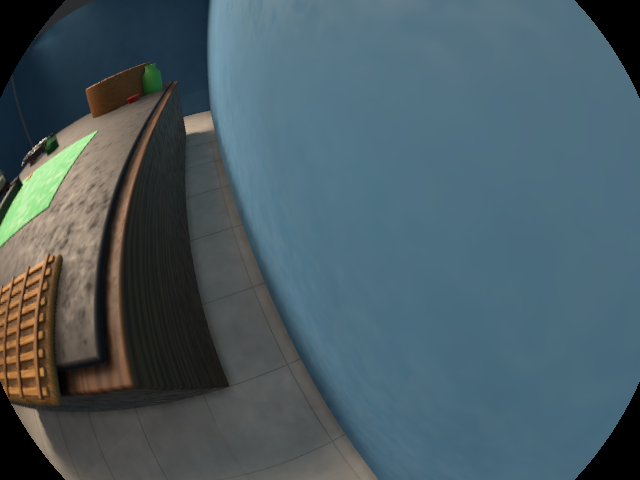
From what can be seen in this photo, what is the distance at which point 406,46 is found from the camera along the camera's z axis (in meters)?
0.076

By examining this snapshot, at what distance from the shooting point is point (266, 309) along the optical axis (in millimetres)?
1022

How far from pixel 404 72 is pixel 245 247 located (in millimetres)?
1253

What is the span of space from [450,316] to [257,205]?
0.577 meters

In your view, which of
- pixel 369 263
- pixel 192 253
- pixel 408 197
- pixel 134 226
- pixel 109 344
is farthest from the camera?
pixel 192 253

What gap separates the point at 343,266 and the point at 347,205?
0.243 feet

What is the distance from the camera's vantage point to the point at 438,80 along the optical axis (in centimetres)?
7.3

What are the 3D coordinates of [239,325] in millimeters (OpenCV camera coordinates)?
(-403, 428, 944)

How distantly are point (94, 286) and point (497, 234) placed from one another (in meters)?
0.568

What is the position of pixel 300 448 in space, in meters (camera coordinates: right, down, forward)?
(-0.088, 0.938, 0.614)

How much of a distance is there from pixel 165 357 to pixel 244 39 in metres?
0.768

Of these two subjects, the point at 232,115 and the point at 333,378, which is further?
the point at 232,115

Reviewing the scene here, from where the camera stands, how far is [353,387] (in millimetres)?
336

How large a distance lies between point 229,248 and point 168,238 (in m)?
0.489

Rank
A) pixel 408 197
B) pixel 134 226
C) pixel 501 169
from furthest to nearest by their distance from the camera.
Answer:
pixel 134 226, pixel 408 197, pixel 501 169

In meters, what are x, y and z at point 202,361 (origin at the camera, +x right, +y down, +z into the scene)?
(-0.422, 0.437, 0.588)

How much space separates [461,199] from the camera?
9.0cm

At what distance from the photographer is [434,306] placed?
125 millimetres

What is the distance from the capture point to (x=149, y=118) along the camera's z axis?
2.397 feet

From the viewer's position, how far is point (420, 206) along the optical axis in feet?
0.381

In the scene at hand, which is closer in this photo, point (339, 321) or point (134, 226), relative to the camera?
point (339, 321)

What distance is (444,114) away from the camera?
80 mm
